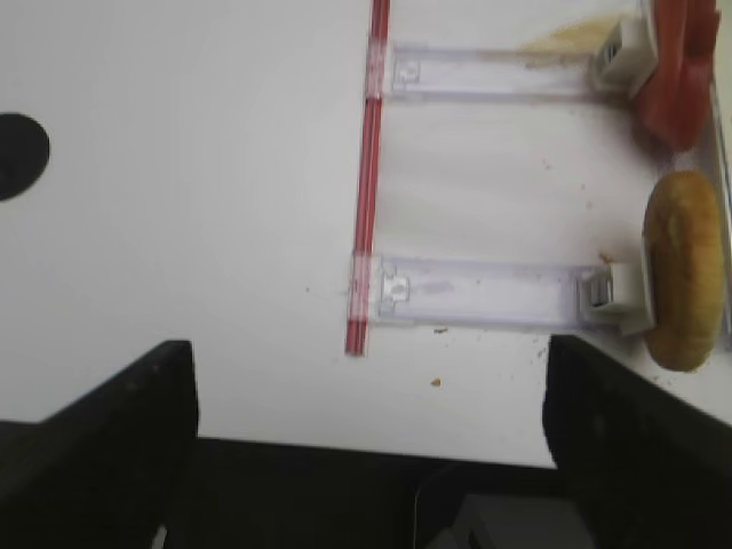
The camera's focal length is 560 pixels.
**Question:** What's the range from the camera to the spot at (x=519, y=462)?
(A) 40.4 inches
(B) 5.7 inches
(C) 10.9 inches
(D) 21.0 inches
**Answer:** C

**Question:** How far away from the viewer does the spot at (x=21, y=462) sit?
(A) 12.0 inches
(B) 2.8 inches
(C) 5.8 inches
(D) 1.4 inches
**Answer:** B

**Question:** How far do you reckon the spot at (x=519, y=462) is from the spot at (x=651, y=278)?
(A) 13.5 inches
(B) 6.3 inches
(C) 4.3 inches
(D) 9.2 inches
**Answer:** C

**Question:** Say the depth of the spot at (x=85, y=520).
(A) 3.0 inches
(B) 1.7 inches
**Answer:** A

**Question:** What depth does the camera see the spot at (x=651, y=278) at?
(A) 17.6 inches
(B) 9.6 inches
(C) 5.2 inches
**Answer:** B

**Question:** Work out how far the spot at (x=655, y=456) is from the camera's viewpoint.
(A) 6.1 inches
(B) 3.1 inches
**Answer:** B

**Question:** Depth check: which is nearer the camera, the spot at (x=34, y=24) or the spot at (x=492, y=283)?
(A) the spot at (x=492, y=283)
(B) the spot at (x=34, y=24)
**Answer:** A

